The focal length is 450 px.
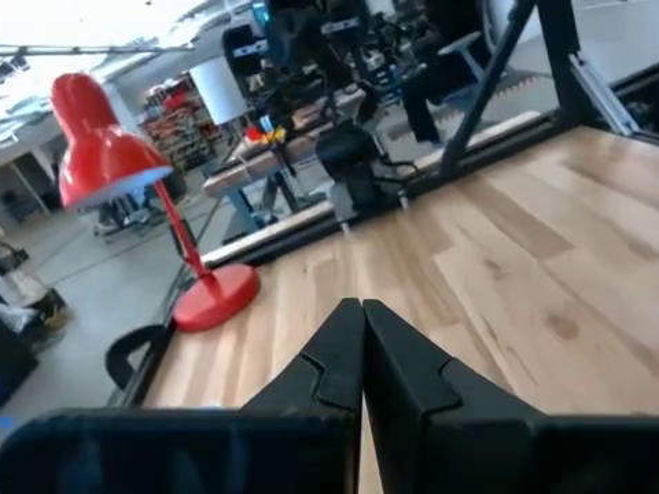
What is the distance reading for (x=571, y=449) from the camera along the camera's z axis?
3.5 centimetres

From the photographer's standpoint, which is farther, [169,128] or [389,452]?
[169,128]

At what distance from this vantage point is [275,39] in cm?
58.1

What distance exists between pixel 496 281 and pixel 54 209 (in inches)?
232.60

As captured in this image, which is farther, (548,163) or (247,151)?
(247,151)

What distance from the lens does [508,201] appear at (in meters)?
0.628

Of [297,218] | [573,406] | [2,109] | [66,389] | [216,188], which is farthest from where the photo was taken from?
[2,109]

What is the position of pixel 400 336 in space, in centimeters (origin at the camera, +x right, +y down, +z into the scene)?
(1.3, 1.7, 8.4)

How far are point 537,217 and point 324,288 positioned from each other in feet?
0.964

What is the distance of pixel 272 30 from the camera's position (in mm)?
581

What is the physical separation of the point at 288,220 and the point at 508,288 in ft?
1.830

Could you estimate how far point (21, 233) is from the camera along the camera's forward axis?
4964 mm

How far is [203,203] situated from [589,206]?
5.181 m

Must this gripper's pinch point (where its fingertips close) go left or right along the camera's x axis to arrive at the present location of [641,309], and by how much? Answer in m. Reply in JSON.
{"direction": "right", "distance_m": 0.251}

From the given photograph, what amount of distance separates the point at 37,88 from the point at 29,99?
0.151m

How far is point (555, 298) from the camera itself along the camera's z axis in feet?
1.387

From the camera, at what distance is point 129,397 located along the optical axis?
56.6cm

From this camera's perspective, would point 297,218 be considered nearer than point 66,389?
Yes

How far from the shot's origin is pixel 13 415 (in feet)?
9.295

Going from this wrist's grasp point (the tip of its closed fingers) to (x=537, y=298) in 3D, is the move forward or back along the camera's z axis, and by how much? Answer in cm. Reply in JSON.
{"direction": "forward", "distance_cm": 32.4}

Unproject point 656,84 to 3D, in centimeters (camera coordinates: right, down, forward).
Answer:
(53.2, -26.4, 72.6)

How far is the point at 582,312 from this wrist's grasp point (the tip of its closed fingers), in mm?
359

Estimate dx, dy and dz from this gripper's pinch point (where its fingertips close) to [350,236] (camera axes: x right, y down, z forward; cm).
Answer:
(2.7, -3.7, 64.7)

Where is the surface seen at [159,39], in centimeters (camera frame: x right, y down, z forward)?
(-187.4, -229.5, 487.7)

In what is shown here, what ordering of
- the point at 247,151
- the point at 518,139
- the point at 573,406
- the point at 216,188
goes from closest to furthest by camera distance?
the point at 573,406
the point at 518,139
the point at 216,188
the point at 247,151

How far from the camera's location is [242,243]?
3.051 ft

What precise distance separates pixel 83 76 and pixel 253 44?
0.732ft
